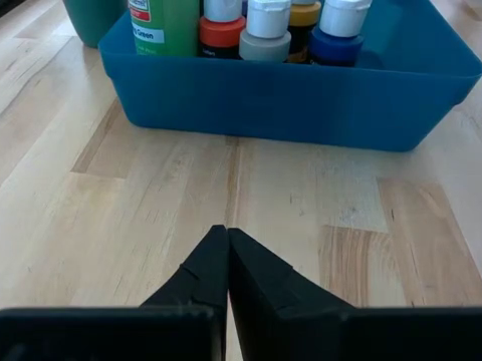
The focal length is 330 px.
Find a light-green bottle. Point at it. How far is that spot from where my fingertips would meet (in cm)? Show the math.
Where the fingertips would meet: at (226, 240), depth ≈ 11.0 cm
Light-green bottle: at (163, 23), depth ≈ 21.1 cm
Forward = object depth - fingertip depth = 21.1 - 11.0 = 10.1 cm
Right of the fingertips ≈ -3.2 cm
Down from the fingertips ≈ -12.3 cm
Total distance = √(forward² + right² + down²) = √(10.1² + (-3.2)² + (-12.3)²) = 16.2 cm
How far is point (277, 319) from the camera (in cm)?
5.7
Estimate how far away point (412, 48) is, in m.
0.288
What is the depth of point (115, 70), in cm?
23.1
